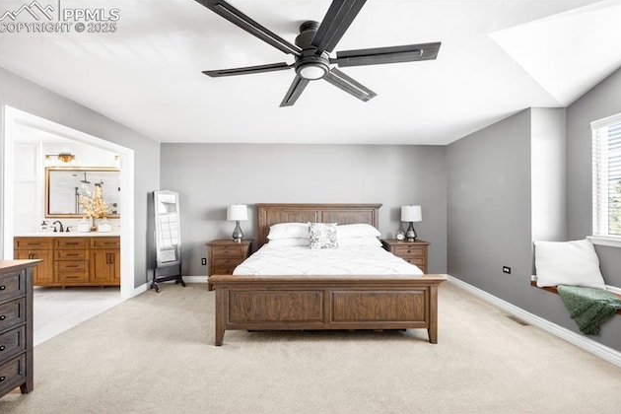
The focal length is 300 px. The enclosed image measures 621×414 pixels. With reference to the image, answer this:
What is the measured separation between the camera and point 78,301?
159 inches

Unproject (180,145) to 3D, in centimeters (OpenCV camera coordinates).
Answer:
(-223, -106, 514)

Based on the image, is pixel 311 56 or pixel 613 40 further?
pixel 613 40

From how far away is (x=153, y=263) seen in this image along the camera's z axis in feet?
15.7

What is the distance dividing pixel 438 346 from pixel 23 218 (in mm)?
6343

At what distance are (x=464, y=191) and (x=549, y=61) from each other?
2.41m

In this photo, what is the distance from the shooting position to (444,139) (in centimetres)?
488

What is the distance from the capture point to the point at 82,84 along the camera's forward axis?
2.75 meters

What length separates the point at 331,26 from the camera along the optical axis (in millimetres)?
1486

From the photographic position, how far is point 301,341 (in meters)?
2.76

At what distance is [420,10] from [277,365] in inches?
105

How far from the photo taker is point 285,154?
203 inches

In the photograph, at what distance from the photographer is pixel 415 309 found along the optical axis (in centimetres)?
275

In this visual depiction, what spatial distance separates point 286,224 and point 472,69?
125 inches

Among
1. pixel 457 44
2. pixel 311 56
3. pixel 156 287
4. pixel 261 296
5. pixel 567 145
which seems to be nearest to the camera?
pixel 311 56

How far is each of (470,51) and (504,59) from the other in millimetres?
361

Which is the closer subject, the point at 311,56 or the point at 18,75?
the point at 311,56

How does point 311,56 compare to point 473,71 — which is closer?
point 311,56

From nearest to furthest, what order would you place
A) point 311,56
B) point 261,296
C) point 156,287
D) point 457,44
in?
1. point 311,56
2. point 457,44
3. point 261,296
4. point 156,287

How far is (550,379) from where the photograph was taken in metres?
2.15

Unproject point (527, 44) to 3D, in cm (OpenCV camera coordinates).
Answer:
(167, -125, 229)

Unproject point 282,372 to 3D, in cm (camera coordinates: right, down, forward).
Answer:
(-21, 125, 225)

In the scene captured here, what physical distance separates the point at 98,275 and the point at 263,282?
10.9 ft
